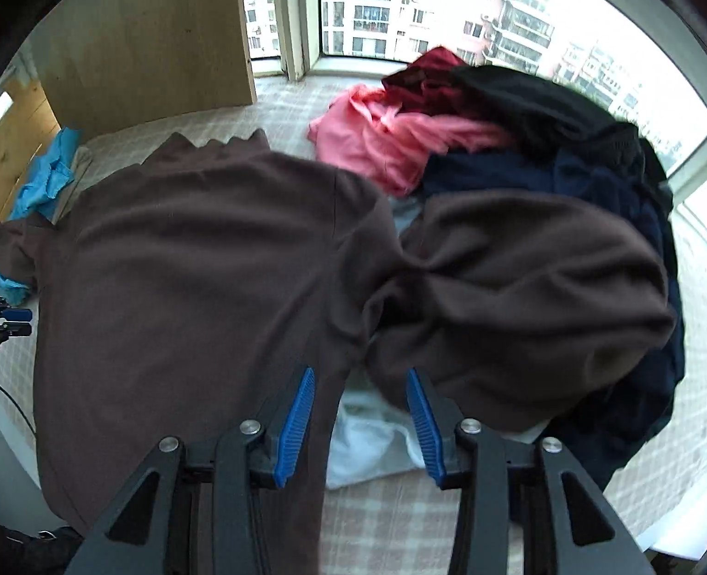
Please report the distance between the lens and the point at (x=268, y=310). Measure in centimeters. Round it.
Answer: 23 centimetres
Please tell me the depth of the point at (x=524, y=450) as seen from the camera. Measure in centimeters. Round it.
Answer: 6 centimetres
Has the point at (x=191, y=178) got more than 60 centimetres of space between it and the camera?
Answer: no
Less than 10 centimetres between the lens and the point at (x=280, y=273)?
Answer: no
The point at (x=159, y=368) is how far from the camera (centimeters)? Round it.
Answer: 21 centimetres
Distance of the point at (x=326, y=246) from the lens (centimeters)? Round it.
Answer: 24 centimetres
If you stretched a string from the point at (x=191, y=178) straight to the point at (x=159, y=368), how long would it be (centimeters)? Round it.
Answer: 21 centimetres
